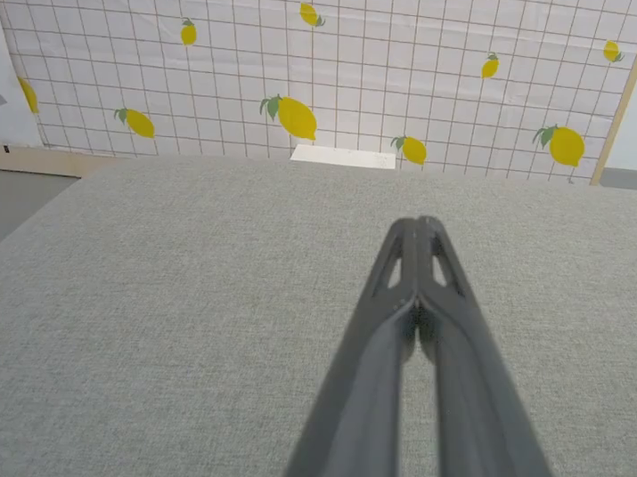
farther from viewpoint point (60, 160) vs point (85, 360):
Point (60, 160)
camera range to point (110, 270):
33.0 centimetres
more distant of point (168, 121) / point (273, 0):
Point (168, 121)
range to point (618, 119):
81.8 centimetres
point (534, 159) depth estimate:
90.7 centimetres
point (60, 160) ↔ point (273, 0) distance:
64.5 centimetres
direct distance point (618, 119)–point (85, 360):
98.7 centimetres
